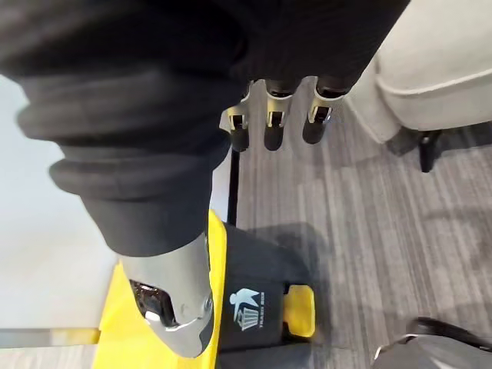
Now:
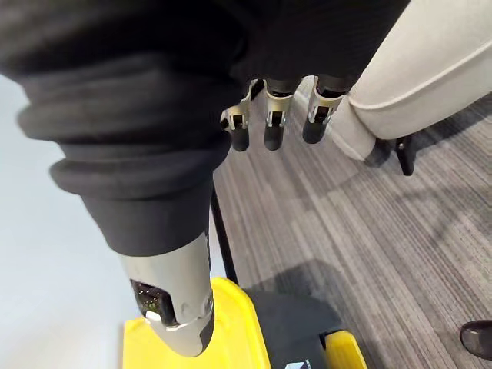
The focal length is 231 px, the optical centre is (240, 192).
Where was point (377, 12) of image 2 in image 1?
on the gripper
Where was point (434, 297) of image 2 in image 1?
[397, 286]
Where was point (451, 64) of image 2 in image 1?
[488, 68]
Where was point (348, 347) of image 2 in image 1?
[306, 298]
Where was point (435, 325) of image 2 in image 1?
[386, 307]
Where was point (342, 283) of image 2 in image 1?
[322, 250]
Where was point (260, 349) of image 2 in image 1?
[222, 268]
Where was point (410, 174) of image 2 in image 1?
[426, 171]
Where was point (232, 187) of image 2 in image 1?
[256, 137]
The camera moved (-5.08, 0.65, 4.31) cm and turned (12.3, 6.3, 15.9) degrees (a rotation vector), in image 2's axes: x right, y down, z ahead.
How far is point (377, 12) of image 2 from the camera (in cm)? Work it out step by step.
Same point in image 1: it moves with the camera, so can't triangulate
Depth by eye ≈ 6.0 cm
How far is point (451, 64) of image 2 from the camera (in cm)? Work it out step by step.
Same point in image 1: (488, 68)
Lens distortion: too large to triangulate
Depth by eye ≈ 31.1 cm
